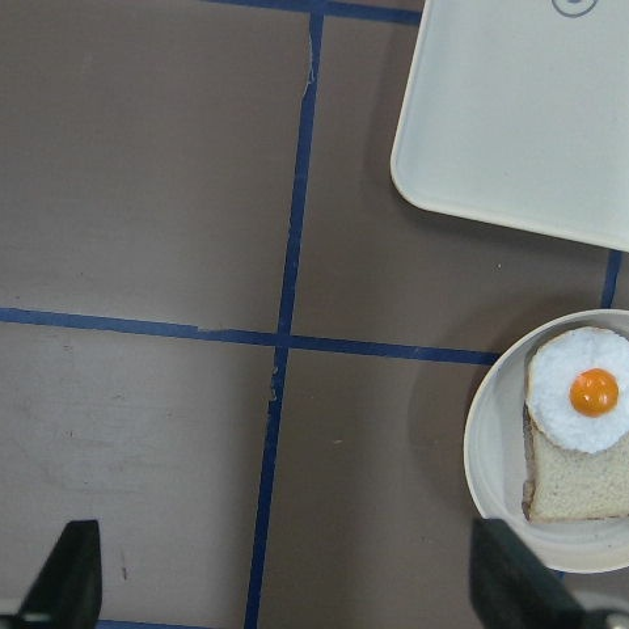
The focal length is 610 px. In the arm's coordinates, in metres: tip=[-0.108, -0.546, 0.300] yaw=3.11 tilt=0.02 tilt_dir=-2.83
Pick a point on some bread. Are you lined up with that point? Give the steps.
Bread: at (571, 484)
Spot straight below the gripper: (241, 354)
Gap right in the image ~ 0.246 m
Gap up in the image ~ -0.098 m
Image right, in the arm's axes = (cos(yaw), sin(yaw)) = (cos(3.11), sin(3.11)) = (-1.000, 0.032)
Image up, in the arm's axes = (-sin(yaw), cos(yaw)) = (-0.032, -1.000)
Move = gap right * image right + gap up * image up = 0.246 * (-1.000, 0.032) + (-0.098) * (-0.032, -1.000) = (-0.243, 0.106) m
Goal = tip + move = (-0.108, -0.546) + (-0.243, 0.106) = (-0.351, -0.440) m
Length of the move = sqrt((-0.243)**2 + 0.106**2) = 0.265 m
Lined up (within 0.02 m)? 0.265 >= 0.02, so no
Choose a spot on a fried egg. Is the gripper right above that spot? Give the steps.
Fried egg: at (589, 374)
Spot straight below the gripper: (241, 354)
Gap right in the image ~ 0.248 m
Gap up in the image ~ -0.012 m
Image right, in the arm's axes = (cos(yaw), sin(yaw)) = (cos(3.11), sin(3.11)) = (-1.000, 0.032)
Image up, in the arm's axes = (-sin(yaw), cos(yaw)) = (-0.032, -1.000)
Move = gap right * image right + gap up * image up = 0.248 * (-1.000, 0.032) + (-0.012) * (-0.032, -1.000) = (-0.248, 0.020) m
Goal = tip + move = (-0.108, -0.546) + (-0.248, 0.020) = (-0.356, -0.526) m
Length of the move = sqrt((-0.248)**2 + 0.020**2) = 0.249 m
Lined up (within 0.02 m)? 0.249 >= 0.02, so no
